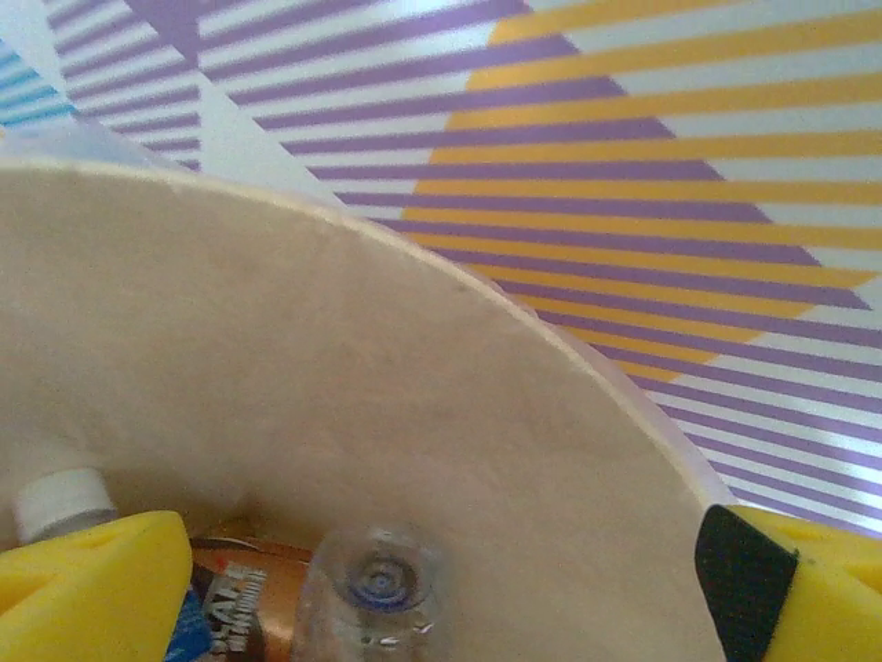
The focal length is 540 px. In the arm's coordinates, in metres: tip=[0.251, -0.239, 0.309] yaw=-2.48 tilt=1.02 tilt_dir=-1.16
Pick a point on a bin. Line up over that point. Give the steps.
Bin: at (325, 316)
Going straight down, the gripper lands at: (290, 598)
Offset right in the picture ≈ -0.020 m, ignoring height (the point only appears right of the landing spot because of the viewpoint)
Offset up in the picture ≈ 0.055 m
Picture right, in the arm's axes = (cos(yaw), sin(yaw)) = (cos(-2.48), sin(-2.48)) = (-0.789, -0.614)
Picture up, in the arm's axes = (-sin(yaw), cos(yaw)) = (0.614, -0.789)
Move = offset right · picture right + offset up · picture up = -0.020 · (-0.789, -0.614) + 0.055 · (0.614, -0.789) = (0.050, -0.031) m
Target = tip + move = (0.251, -0.239) + (0.050, -0.031) = (0.301, -0.270) m
Distance to move = √(0.050² + (-0.031)²) = 0.059 m
Lined up already (within 0.02 m)? 0.059 ≥ 0.02, so no
